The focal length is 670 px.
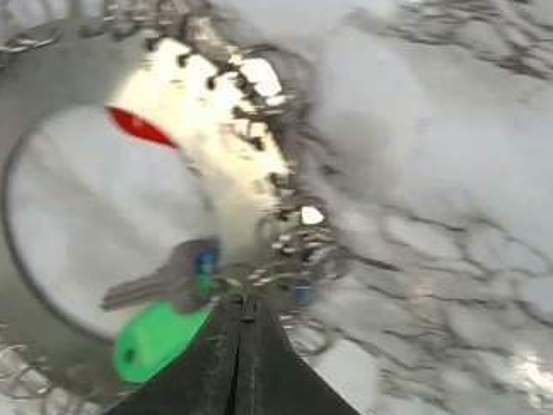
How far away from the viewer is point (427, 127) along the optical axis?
0.20 meters

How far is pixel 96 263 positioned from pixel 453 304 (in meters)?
0.12

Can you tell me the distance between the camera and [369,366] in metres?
0.22

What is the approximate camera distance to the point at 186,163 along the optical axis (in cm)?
21.9

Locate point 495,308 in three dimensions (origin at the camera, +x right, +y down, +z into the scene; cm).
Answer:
(6.6, 3.1, 20.2)

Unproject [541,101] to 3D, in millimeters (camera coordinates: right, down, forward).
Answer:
(73, -29, 184)

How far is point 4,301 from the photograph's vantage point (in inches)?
10.05

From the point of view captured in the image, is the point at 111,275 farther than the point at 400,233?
Yes

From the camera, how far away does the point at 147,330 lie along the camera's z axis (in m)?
0.23

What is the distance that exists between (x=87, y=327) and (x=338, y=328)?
0.10 meters

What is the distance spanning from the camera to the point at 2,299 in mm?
255

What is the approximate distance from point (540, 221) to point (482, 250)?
0.72 inches

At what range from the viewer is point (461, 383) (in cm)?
21.1

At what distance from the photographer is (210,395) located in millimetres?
89

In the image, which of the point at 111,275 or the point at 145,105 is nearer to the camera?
the point at 145,105

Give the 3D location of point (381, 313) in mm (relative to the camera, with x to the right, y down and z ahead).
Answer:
(33, 34, 213)

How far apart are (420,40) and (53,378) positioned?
183 millimetres

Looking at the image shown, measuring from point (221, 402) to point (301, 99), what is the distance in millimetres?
131

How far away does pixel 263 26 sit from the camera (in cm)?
20.1

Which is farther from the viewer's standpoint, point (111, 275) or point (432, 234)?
point (111, 275)

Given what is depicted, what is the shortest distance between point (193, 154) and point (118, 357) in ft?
0.26
